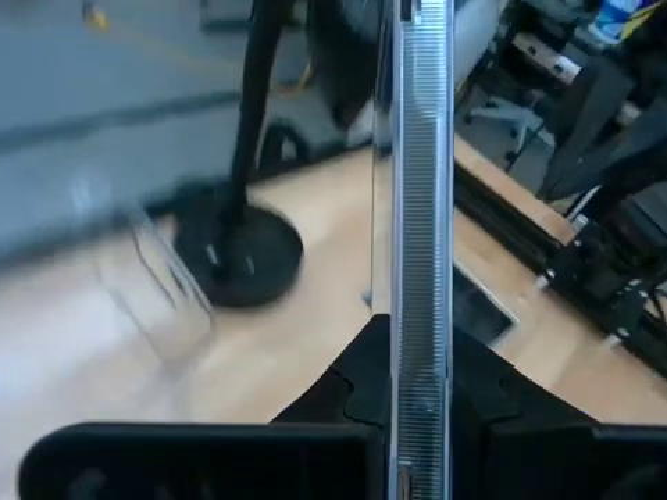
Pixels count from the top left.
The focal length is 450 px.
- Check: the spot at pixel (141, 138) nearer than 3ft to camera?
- No.
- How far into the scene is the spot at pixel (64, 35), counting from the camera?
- 7.8ft.
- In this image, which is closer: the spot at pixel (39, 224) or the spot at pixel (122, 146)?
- The spot at pixel (39, 224).
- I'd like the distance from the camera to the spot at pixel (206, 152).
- 6.7ft.
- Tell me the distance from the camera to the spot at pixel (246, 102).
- 1.2ft.
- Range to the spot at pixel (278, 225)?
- 1.5ft.
